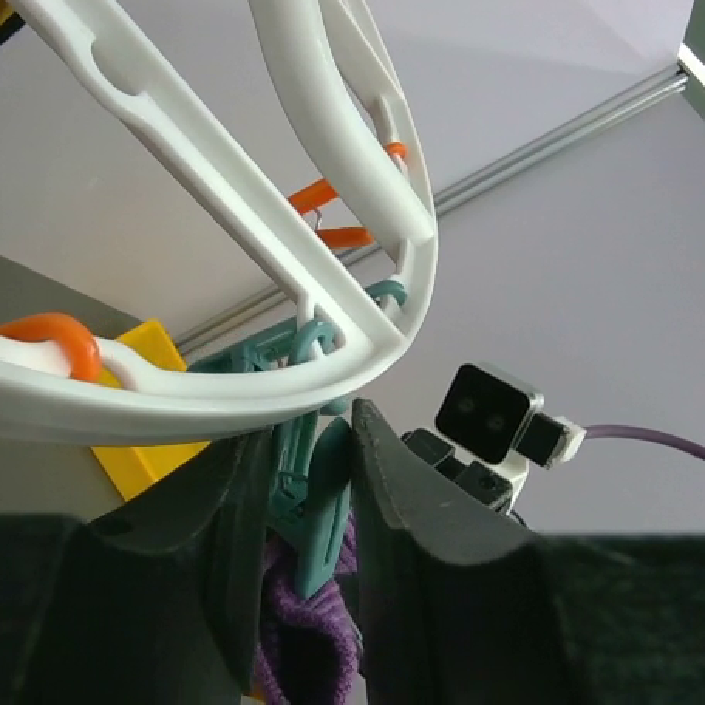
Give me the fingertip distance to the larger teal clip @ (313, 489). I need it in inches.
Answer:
approximately 0.7 in
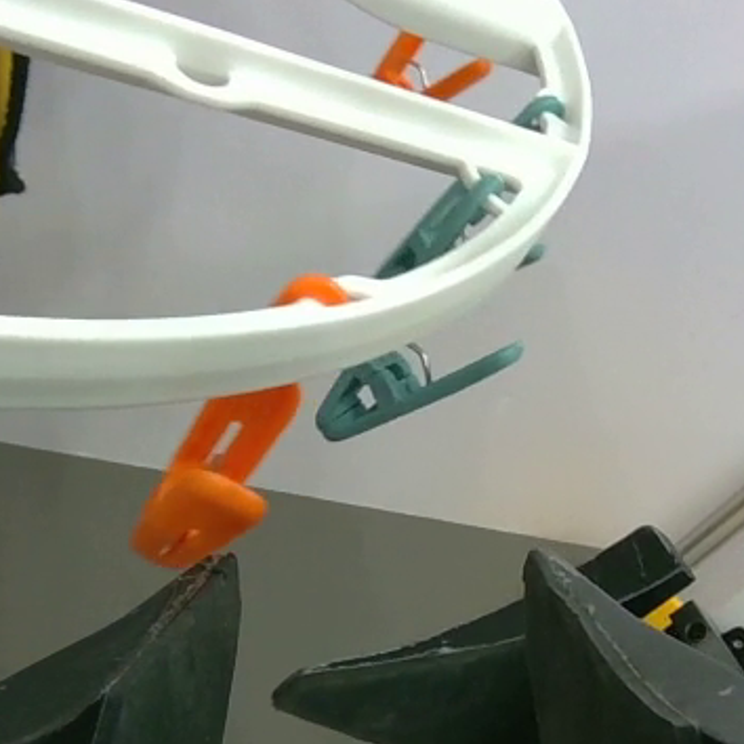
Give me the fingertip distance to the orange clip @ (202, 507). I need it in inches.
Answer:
approximately 1.6 in
